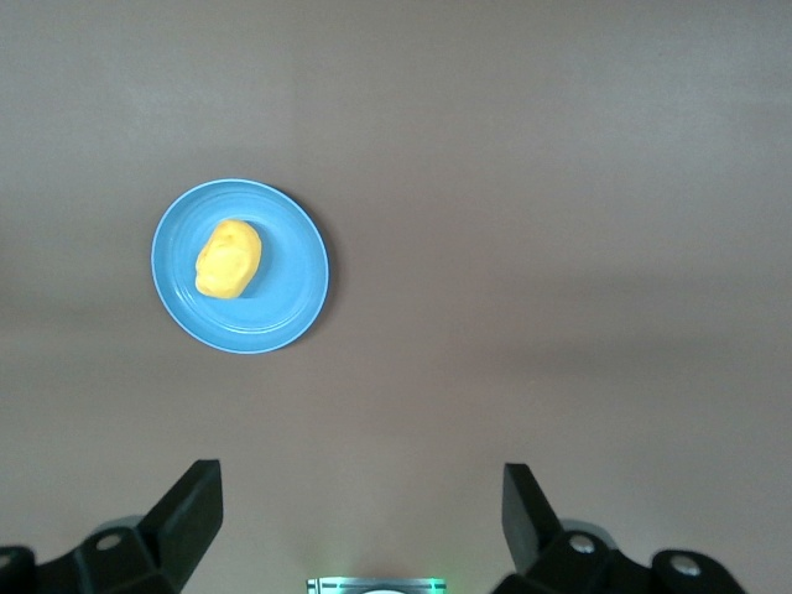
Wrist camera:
The gap from the gripper tips to the plate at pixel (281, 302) is around 41 centimeters.
